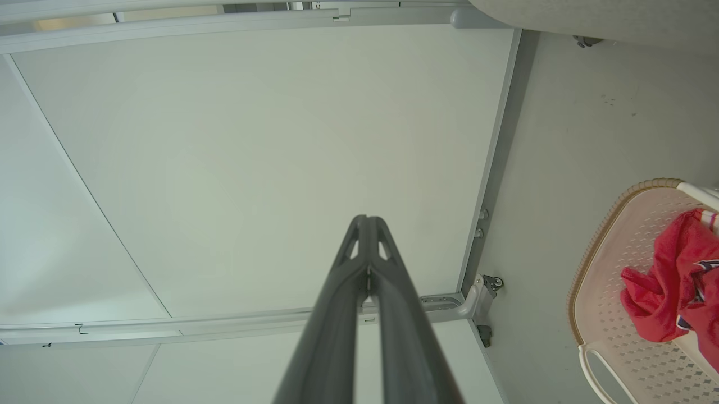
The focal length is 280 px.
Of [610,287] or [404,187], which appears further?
[404,187]

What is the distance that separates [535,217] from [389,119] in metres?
0.474

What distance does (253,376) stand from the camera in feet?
3.016

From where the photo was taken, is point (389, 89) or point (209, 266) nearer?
point (389, 89)

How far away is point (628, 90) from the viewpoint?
462 millimetres

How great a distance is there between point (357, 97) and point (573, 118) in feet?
1.611

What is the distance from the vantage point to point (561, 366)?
0.673 m

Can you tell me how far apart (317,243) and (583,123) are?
0.786 metres

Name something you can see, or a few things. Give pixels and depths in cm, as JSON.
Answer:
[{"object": "basket", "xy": [623, 246], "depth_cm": 38.5}]

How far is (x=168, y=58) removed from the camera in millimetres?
627

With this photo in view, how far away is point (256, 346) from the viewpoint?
3.305ft

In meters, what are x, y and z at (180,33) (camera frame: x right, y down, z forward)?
(-0.399, -0.376, 0.604)

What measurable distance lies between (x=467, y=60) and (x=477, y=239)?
0.671 m

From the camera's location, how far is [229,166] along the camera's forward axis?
0.776 meters

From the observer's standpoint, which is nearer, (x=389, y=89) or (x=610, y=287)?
(x=610, y=287)

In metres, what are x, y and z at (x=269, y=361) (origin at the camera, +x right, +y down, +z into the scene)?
(-0.311, 0.565, 0.961)

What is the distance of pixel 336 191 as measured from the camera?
2.770 feet

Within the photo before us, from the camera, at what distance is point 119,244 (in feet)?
2.910
